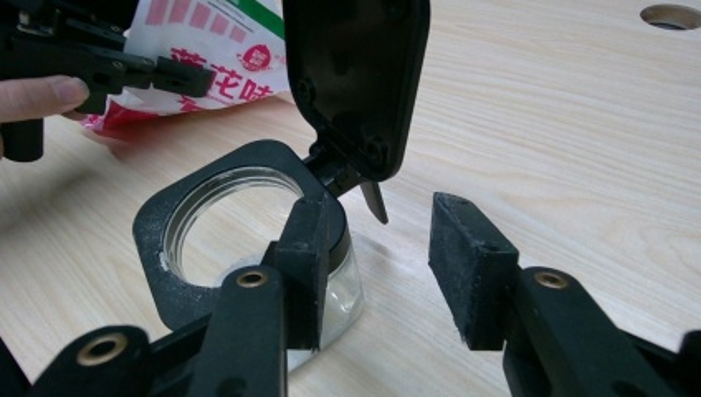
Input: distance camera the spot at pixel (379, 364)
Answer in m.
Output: 0.178m
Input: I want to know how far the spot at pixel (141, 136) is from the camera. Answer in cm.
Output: 31.7cm
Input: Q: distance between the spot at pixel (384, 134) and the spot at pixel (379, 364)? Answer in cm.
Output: 12.0cm
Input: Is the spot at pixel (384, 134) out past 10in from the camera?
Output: Nope
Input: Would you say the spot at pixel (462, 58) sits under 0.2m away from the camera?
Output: Nope
